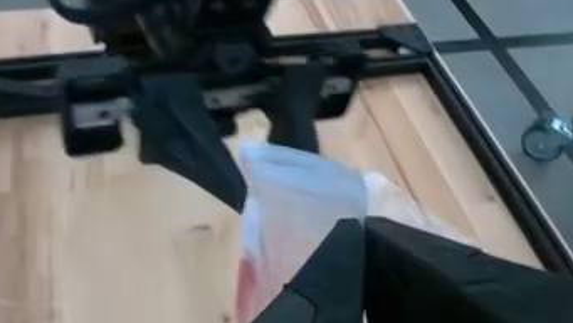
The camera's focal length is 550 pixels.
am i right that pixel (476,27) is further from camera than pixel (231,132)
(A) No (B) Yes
(B) Yes
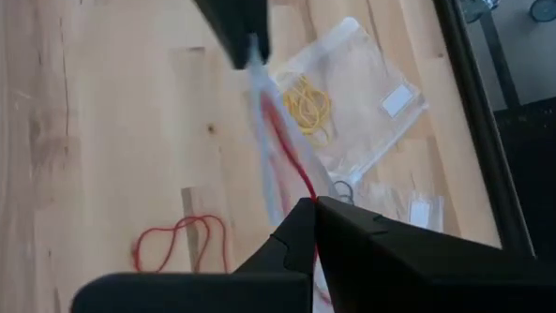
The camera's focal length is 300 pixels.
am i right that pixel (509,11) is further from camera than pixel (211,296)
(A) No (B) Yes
(B) Yes
